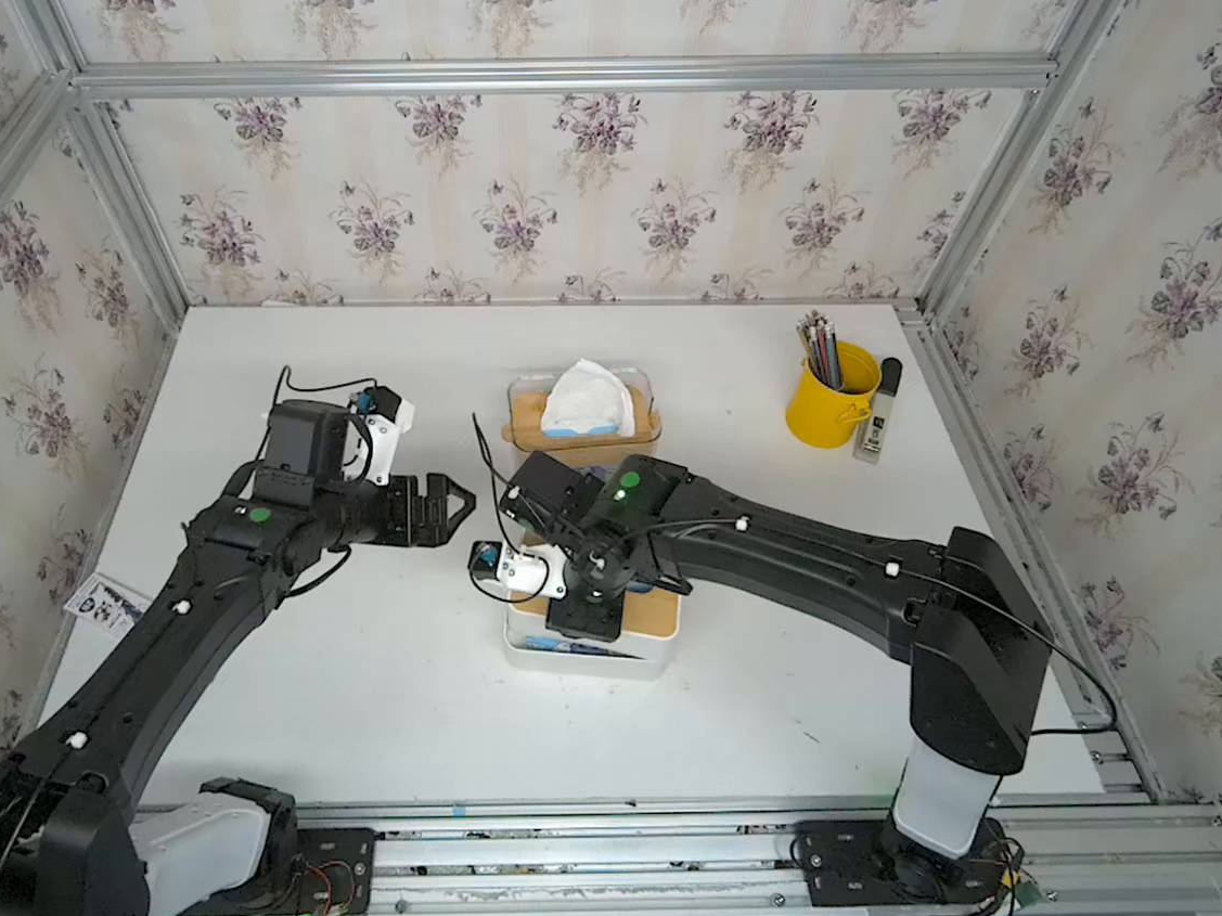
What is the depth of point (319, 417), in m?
0.636
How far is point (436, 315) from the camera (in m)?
1.261
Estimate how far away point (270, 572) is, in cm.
55.7
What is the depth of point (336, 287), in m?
1.241
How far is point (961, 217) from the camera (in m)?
1.156
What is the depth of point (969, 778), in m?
0.539
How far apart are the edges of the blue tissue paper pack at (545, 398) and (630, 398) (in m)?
0.104
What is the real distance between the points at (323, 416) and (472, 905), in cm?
48.0
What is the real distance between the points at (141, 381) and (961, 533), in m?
1.066
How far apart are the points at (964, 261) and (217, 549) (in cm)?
111.7
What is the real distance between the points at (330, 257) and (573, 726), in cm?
74.7
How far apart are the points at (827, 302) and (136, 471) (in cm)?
104.7
